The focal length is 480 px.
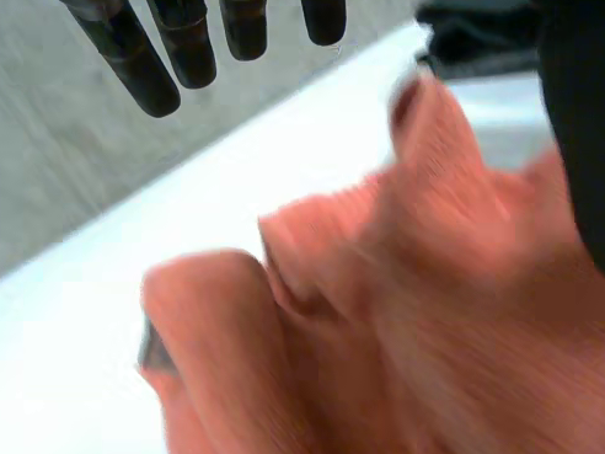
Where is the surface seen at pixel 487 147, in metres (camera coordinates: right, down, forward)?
(0.153, -0.066, 0.388)

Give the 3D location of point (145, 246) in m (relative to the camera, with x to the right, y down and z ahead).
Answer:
(-0.162, 0.020, 0.513)

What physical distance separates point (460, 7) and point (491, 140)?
0.622 feet

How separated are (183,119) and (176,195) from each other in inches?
5.96

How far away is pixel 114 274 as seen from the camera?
1.604 feet

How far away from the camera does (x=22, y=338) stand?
0.46m

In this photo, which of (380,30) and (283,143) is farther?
(380,30)

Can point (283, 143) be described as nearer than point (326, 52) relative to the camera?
Yes

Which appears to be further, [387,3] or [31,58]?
[387,3]

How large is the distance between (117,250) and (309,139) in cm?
24.6

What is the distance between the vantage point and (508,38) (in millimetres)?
481

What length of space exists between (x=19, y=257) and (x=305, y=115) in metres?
0.41

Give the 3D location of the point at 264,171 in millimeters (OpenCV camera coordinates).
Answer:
(-41, -61, 540)

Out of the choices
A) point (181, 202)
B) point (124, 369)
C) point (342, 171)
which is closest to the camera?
point (124, 369)

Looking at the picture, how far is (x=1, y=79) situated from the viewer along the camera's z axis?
1.913ft

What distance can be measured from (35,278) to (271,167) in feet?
0.99

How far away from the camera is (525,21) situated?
46.1 centimetres

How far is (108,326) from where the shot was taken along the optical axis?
1.356 ft

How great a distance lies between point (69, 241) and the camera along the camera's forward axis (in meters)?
0.64

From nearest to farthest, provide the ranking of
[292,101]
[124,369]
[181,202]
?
[124,369], [181,202], [292,101]

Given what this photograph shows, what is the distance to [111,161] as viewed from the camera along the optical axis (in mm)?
667

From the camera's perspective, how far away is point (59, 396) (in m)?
0.36

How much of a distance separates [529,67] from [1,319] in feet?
1.97
